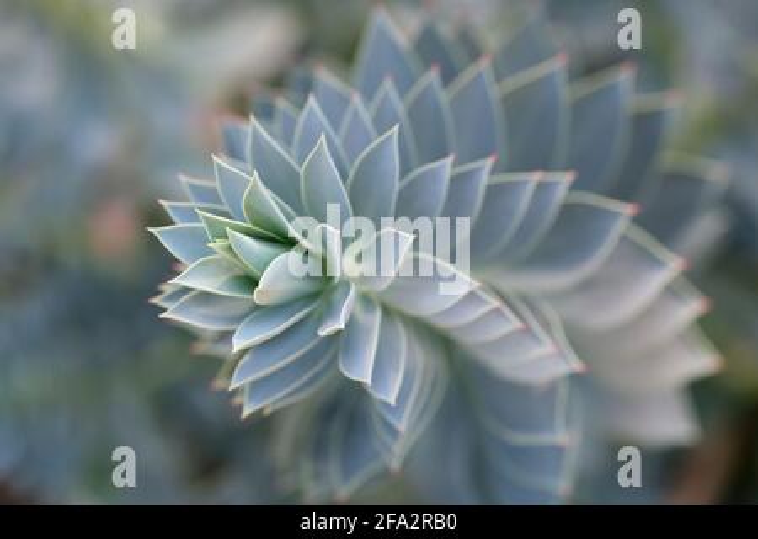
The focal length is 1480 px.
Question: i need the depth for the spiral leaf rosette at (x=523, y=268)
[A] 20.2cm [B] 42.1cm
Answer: A

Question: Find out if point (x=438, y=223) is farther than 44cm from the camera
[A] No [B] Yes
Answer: A

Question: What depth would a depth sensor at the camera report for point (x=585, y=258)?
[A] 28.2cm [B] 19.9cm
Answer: B

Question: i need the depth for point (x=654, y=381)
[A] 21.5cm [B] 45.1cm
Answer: A

